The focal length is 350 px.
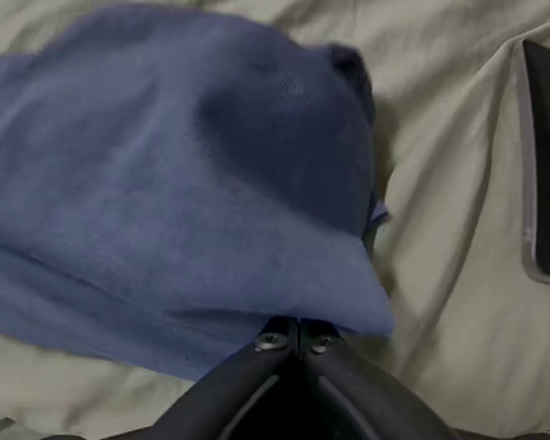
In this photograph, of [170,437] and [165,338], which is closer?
[170,437]

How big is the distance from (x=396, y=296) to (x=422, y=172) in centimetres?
6.0

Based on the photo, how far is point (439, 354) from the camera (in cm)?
13.8

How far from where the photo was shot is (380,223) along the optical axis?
0.491ft

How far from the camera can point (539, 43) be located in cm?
18.4

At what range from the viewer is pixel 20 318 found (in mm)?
134

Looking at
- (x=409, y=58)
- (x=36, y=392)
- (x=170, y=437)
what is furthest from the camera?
(x=409, y=58)

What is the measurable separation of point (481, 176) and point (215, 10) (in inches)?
7.07

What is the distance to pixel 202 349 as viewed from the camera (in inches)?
5.12

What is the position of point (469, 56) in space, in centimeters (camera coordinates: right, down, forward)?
(12.0, -9.9, 17.7)

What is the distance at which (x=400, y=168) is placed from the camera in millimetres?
156

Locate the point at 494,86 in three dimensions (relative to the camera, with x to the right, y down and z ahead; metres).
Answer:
(0.131, -0.077, 0.170)

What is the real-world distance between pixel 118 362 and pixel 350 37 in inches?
8.03

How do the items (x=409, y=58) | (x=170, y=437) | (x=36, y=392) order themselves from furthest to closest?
(x=409, y=58), (x=36, y=392), (x=170, y=437)

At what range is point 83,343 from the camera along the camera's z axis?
5.24 inches

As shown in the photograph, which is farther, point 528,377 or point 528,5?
point 528,5

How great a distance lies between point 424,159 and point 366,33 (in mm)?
85

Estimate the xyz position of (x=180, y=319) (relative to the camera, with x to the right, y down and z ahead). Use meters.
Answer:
(-0.036, 0.038, 0.127)

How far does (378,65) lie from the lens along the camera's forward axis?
0.173 metres

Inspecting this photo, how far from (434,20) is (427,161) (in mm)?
107

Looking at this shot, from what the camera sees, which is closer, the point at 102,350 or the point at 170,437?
the point at 170,437

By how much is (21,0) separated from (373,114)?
274 millimetres

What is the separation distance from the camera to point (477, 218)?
0.152 metres
